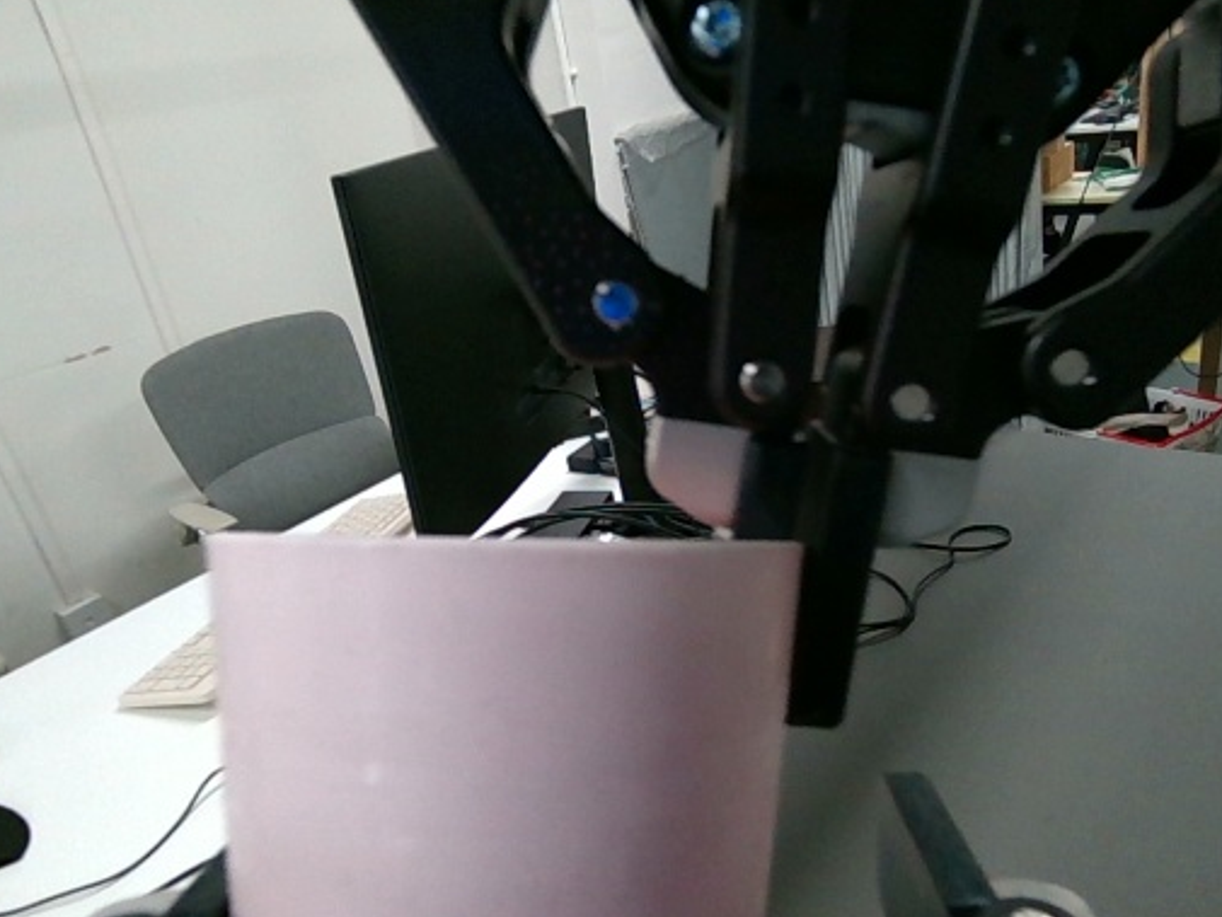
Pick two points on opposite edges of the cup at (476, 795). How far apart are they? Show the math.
True size ≈ 6.2 cm
Endpoints: (226, 791), (775, 801)
Apparent size = sqrt((775 - 226)^2 + (801 - 791)^2) = 549 px
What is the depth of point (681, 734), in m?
0.098
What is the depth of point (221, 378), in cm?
188.7
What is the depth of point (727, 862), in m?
0.107
